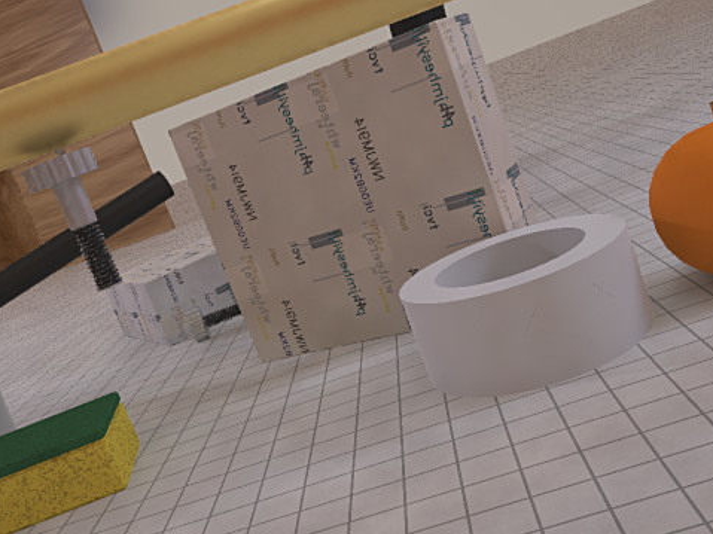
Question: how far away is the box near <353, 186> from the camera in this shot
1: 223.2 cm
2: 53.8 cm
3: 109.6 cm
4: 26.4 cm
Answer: 2

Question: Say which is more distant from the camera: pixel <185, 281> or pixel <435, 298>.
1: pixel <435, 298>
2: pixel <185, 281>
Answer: 2

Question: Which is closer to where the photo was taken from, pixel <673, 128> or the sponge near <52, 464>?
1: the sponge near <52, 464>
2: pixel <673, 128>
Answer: 1

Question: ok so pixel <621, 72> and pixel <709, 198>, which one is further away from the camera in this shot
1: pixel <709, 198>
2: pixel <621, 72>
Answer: 2

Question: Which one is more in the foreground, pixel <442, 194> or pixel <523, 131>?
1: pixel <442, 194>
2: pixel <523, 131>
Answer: 1

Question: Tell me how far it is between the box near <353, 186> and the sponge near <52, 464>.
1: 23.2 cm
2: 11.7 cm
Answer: 1

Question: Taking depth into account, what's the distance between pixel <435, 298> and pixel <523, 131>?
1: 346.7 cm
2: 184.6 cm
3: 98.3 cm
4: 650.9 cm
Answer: 3

